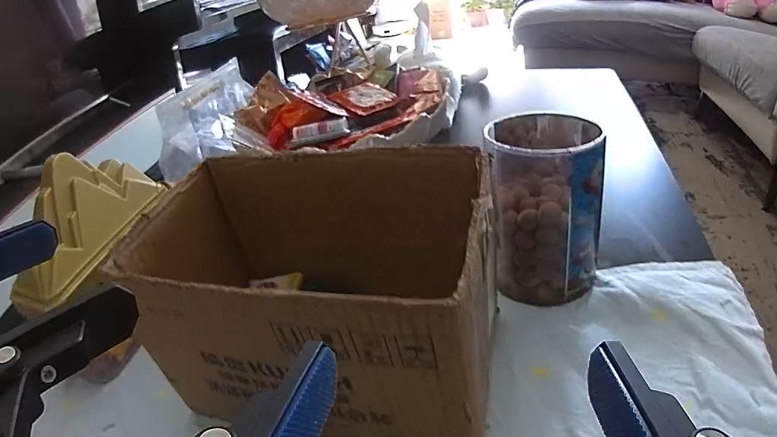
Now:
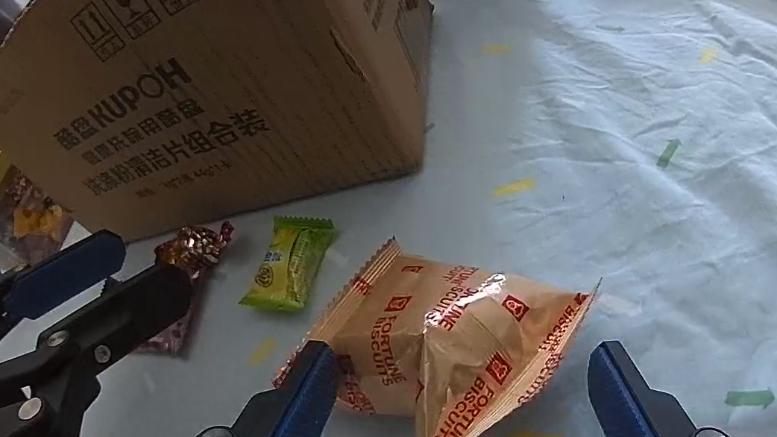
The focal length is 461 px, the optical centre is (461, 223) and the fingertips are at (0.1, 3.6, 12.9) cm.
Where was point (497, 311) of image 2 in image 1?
out of view
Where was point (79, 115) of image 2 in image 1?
[236, 358]
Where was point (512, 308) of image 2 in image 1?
out of view
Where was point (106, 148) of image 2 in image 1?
[246, 380]
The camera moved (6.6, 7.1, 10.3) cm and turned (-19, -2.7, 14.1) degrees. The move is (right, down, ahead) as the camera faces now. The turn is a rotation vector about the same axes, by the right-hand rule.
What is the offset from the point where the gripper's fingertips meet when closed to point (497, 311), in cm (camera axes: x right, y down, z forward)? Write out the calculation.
Match in image 1: out of view, so can't triangulate
Depth: about 11.0 cm
Right of the camera = (x - centre x) * depth / focal length = (497 - 461) * 11.0 / 461 = 0.9 cm
Down from the camera = (y - centre y) * depth / focal length = (311 - 223) * 11.0 / 461 = 2.1 cm
From the fingertips = (right, down, depth) - fingertips = (0.9, 2.1, 11.0) - (0.1, 3.6, 12.9) = (0.8, -1.5, -1.9) cm
Would closing now pinch that exact spot? no
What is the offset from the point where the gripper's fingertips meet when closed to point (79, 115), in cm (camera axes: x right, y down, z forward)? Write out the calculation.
Match in image 1: (236, 358)
Lens distortion: too large to triangulate
Depth: about 14.6 cm
Right of the camera: about -16.8 cm
Down from the camera: about -4.7 cm
From the fingertips = (right, down, depth) - fingertips = (-16.8, -4.7, 14.6) - (0.1, 3.6, 12.9) = (-16.9, -8.3, 1.7) cm
Would closing now pinch that exact spot? no
